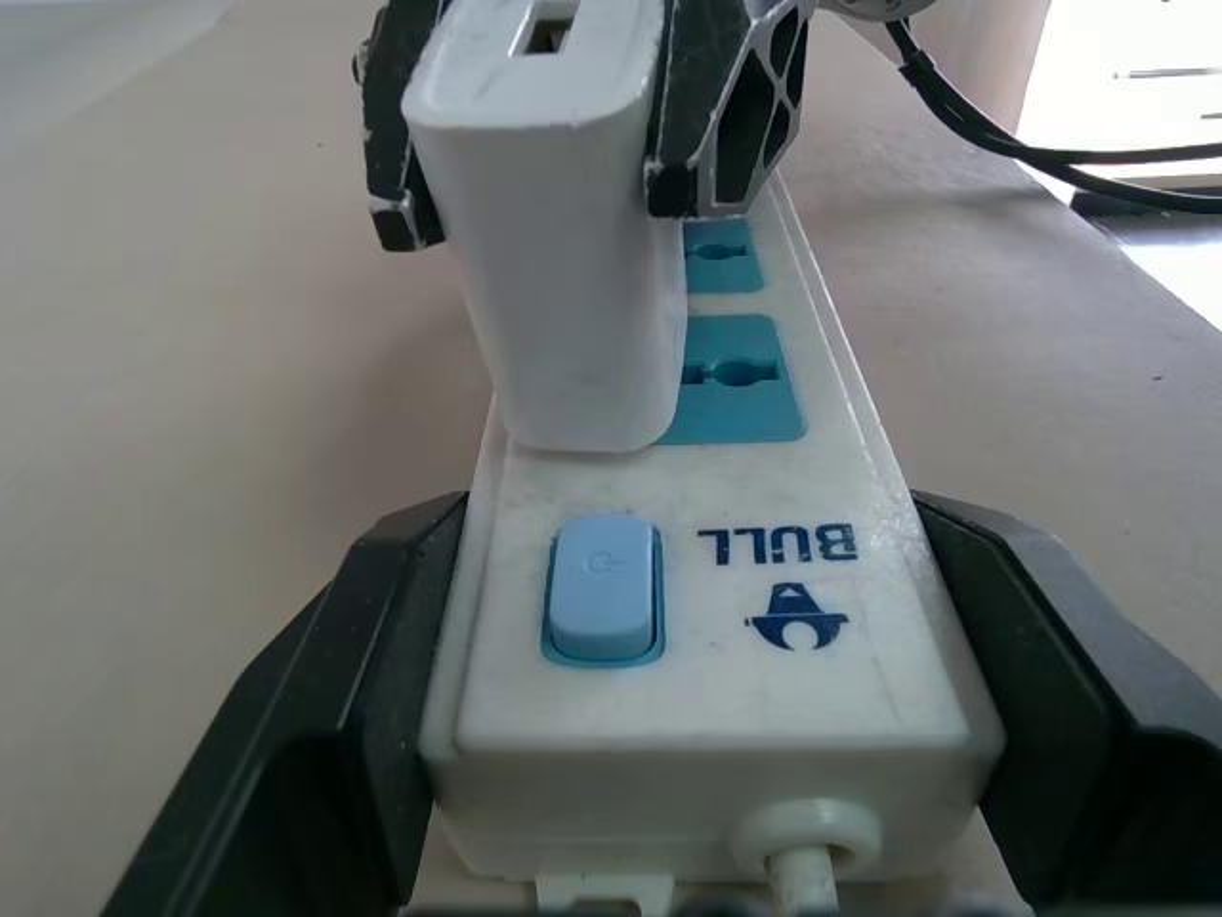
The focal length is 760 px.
Prompt: will need to grip the blue switch @ (x=602, y=591), how wide is it
Report lengths in centimeters.
Response: 1.2 centimetres

Prompt: Judging from the image, how far is the white charger @ (x=562, y=249) from the blue switch @ (x=602, y=591) in centimeters?
Response: 3.5 centimetres

Prompt: How far away from the viewer does the white charger @ (x=562, y=249) sit in centimeters?
Response: 7.4 centimetres

